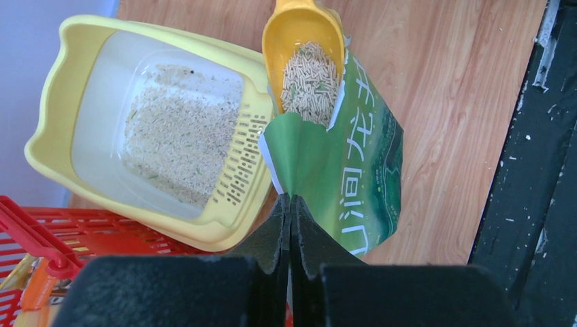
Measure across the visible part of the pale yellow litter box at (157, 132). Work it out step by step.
True span ≈ 25.4 cm
Edge pixels: (132, 218), (187, 32)
Apparent span = √((187 − 132)² + (218 − 32)²) = 194 px
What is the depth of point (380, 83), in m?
0.426
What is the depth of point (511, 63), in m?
0.378
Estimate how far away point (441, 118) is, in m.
0.399
